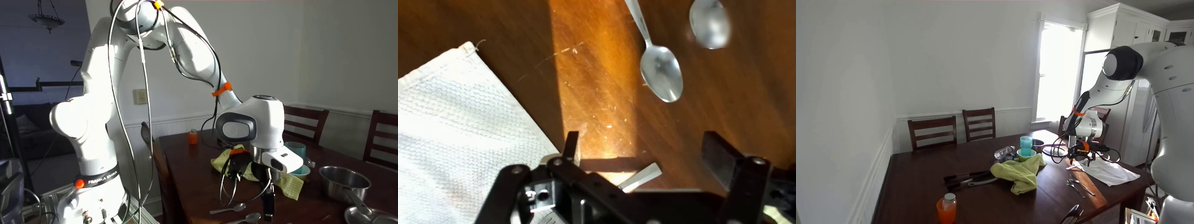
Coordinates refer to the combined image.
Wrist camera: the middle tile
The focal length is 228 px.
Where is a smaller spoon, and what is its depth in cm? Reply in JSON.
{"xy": [709, 25], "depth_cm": 19.2}
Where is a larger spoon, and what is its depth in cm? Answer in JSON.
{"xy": [662, 73], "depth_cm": 21.3}
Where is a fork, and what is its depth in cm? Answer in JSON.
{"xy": [642, 177], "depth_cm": 26.6}
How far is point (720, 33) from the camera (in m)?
0.192
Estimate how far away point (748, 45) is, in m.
0.212
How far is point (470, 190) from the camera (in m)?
0.267
